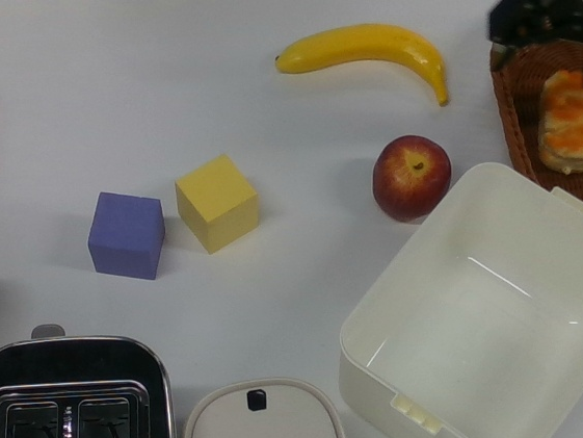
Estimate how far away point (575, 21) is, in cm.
77.5
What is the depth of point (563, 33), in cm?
78.5
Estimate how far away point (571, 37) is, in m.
0.80
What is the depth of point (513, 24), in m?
0.79
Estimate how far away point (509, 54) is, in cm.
83.0
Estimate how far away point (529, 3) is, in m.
0.76
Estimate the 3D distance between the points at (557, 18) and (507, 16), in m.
0.04
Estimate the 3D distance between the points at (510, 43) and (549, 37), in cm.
3.3
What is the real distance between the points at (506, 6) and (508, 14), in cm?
1.2
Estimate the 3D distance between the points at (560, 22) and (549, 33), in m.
0.01
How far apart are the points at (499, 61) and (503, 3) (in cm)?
6.2
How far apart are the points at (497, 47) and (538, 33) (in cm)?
4.9
